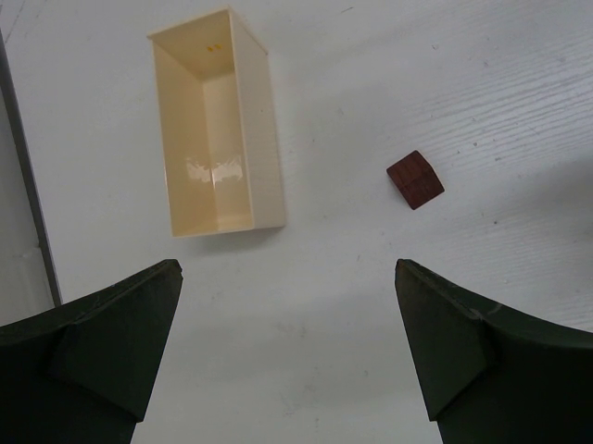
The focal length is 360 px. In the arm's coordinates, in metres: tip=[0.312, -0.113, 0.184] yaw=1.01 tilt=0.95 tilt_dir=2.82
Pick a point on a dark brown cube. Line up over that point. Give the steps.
Dark brown cube: at (412, 175)
Where the gripper would land: (354, 250)
Offset right in the image ≈ 0.049 m
Offset up in the image ≈ 0.060 m
Image right, in the arm's axes = (cos(yaw), sin(yaw)) = (cos(1.01), sin(1.01)) = (0.532, 0.847)
Image up, in the arm's axes = (-sin(yaw), cos(yaw)) = (-0.847, 0.532)
Move = offset right × image right + offset up × image up = 0.049 × (0.532, 0.847) + 0.060 × (-0.847, 0.532) = (-0.025, 0.073) m
New position = tip + move = (0.312, -0.113) + (-0.025, 0.073) = (0.287, -0.040) m
Distance to move = √((-0.025)² + 0.073²) = 0.077 m
Lined up to begin with (within 0.02 m)? 0.077 ≥ 0.02, so no
